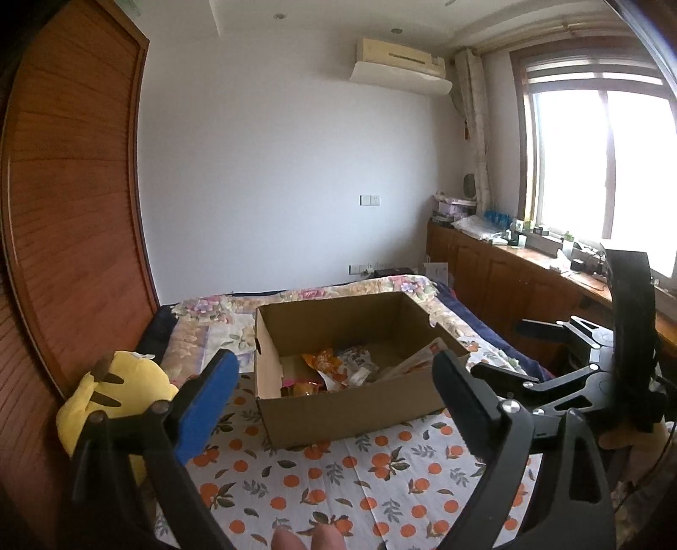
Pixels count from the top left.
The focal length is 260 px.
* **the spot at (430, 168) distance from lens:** 209 centimeters
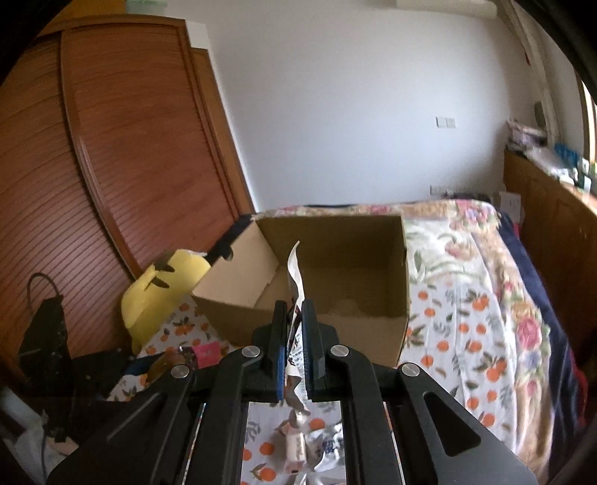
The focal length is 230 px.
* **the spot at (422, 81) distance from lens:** 122 centimeters
